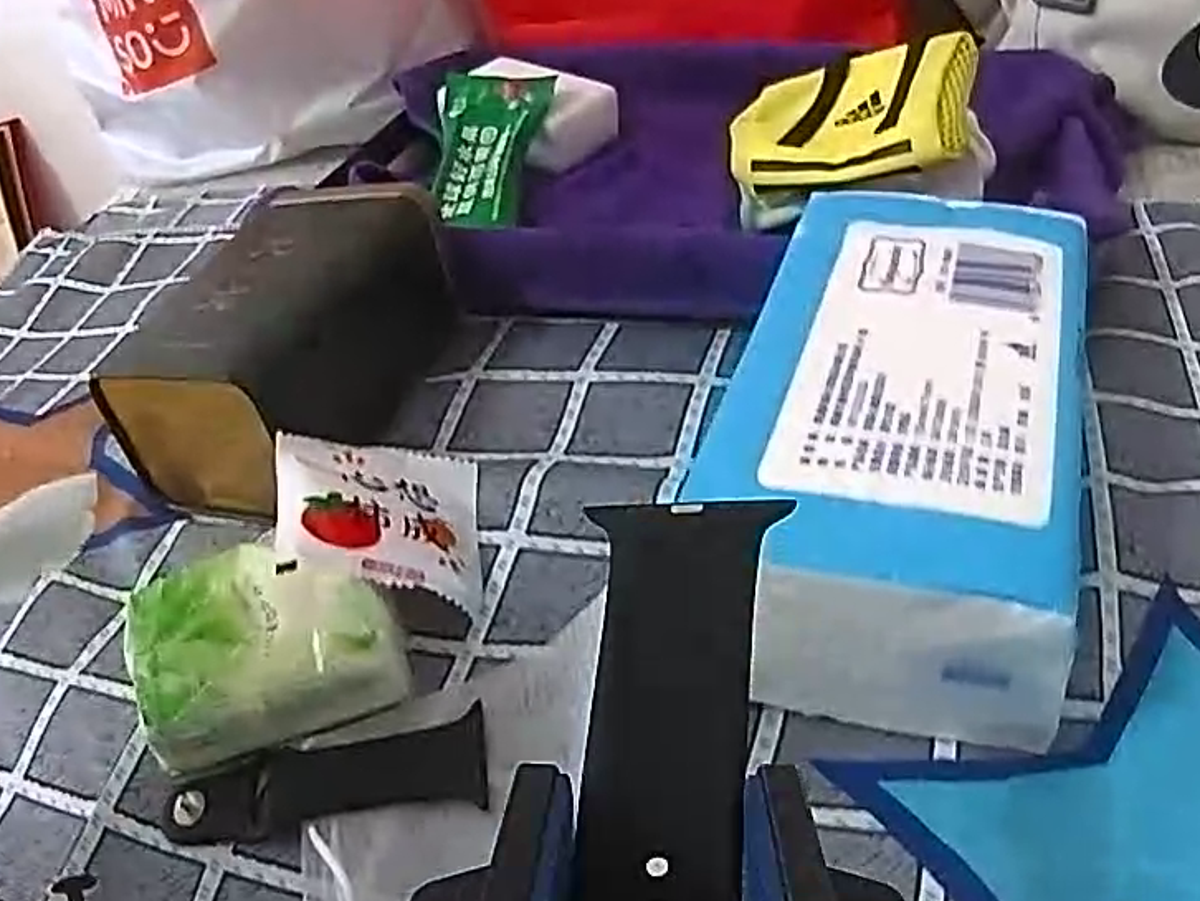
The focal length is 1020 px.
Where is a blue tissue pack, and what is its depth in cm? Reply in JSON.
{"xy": [906, 392], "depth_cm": 23.4}
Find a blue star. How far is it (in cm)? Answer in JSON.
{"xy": [1174, 885], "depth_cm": 19.1}
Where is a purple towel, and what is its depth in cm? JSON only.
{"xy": [632, 235], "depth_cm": 34.5}
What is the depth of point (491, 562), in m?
0.295
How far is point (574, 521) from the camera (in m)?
0.301
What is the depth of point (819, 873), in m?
0.098
